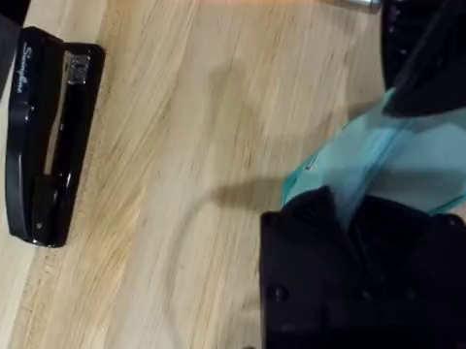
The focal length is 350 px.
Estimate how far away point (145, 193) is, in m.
0.305
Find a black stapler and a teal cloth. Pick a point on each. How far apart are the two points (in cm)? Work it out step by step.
Black stapler: pixel (48, 145), depth ≈ 29.3 cm
Teal cloth: pixel (402, 165), depth ≈ 18.2 cm
Gap in the image plane ≈ 24.7 cm
Depth gap = 29.3 − 18.2 = 11.1 cm
Distance = √(gap in the image plane² + depth gap²) = √(24.7² + 11.1²) = 27.1 cm
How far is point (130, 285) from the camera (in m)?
0.298
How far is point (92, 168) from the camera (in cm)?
32.0
